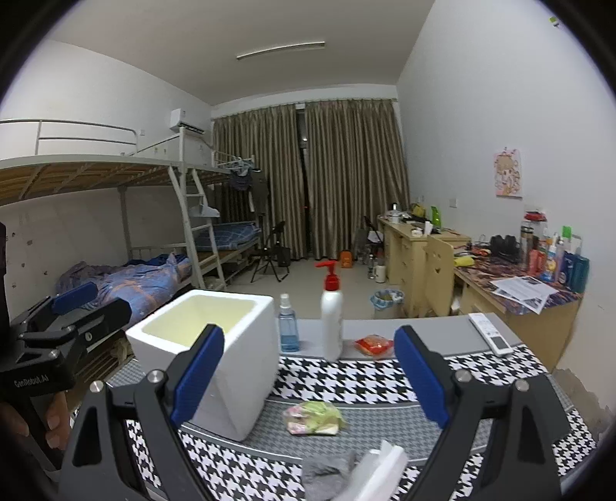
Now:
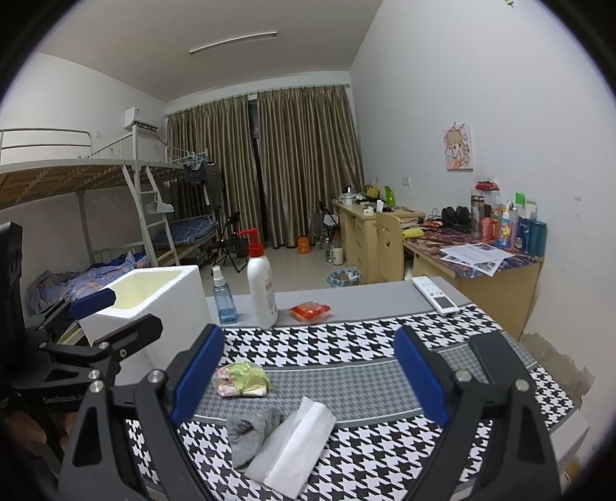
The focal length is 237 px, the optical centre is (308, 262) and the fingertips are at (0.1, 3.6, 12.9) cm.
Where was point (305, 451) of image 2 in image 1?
[382, 491]
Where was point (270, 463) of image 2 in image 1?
out of view
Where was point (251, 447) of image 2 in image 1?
[330, 488]
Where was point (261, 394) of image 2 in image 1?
[334, 432]
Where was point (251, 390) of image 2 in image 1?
[324, 429]
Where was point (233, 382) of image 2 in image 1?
[305, 421]
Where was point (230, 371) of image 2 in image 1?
[303, 410]
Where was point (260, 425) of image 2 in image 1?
[346, 470]
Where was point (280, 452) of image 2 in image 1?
[360, 493]
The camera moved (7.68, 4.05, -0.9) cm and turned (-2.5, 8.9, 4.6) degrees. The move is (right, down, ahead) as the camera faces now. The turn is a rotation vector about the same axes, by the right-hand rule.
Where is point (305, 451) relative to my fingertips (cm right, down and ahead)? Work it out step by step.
Match in image 1: (382, 491)
Lens distortion: too large to triangulate
Depth by eye ≈ 18.5 cm
Right of the camera ≈ -0.3 cm
Down from the camera ≈ 19.3 cm
Offset = (right, down, depth) − fingertips = (-0.3, 19.3, 18.5) − (0.1, 3.6, 12.9) = (-0.4, 15.7, 5.6) cm
Between the fingers? no
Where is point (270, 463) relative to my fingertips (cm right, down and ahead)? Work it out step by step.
Match in image 1: out of view, so can't triangulate
Depth by eye ≈ 17.3 cm
Right of the camera ≈ -3.8 cm
Down from the camera ≈ 20.3 cm
Offset = (right, down, depth) − fingertips = (-3.8, 20.3, 17.3) − (0.1, 3.6, 12.9) = (-3.9, 16.7, 4.4) cm
Between the fingers? no
